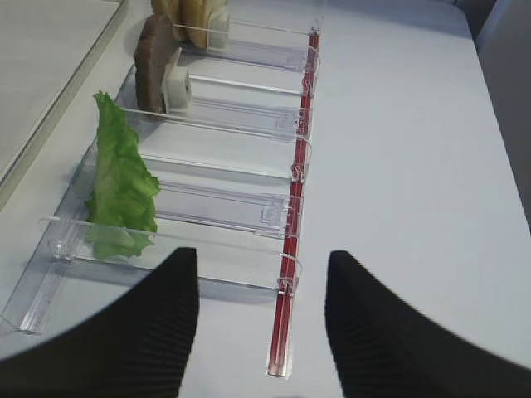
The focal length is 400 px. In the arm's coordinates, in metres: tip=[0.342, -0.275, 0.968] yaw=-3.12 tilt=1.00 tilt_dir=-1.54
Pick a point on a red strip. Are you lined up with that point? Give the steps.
Red strip: pixel (277, 368)
Where the gripper would land if lowered straight down: (265, 381)
Offset right in the picture ≈ 0.008 m
Offset up in the picture ≈ 0.008 m
Picture right, in the arm's axes = (cos(yaw), sin(yaw)) = (cos(-3.12), sin(-3.12)) = (-1.000, -0.022)
Picture up, in the arm's axes = (-sin(yaw), cos(yaw)) = (0.022, -1.000)
Move = offset right × picture right + offset up × picture up = 0.008 × (-1.000, -0.022) + 0.008 × (0.022, -1.000) = (-0.008, -0.008) m
New position = tip + move = (0.342, -0.275) + (-0.008, -0.008) = (0.334, -0.283) m
Length of the move = √((-0.008)² + (-0.008)²) = 0.011 m
Lined up (within 0.02 m)? 0.011 < 0.02, so yes
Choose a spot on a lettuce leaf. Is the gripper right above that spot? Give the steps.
Lettuce leaf: pixel (120, 202)
Where the gripper would land if lowered straight down: (265, 381)
Offset right in the picture ≈ -0.097 m
Offset up in the picture ≈ 0.096 m
Picture right, in the arm's axes = (cos(yaw), sin(yaw)) = (cos(-3.12), sin(-3.12)) = (-1.000, -0.022)
Picture up, in the arm's axes = (-sin(yaw), cos(yaw)) = (0.022, -1.000)
Move = offset right × picture right + offset up × picture up = -0.097 × (-1.000, -0.022) + 0.096 × (0.022, -1.000) = (0.099, -0.094) m
New position = tip + move = (0.342, -0.275) + (0.099, -0.094) = (0.441, -0.369) m
Length of the move = √(0.099² + (-0.094)²) = 0.137 m
Lined up (within 0.02 m)? 0.137 ≥ 0.02, so no
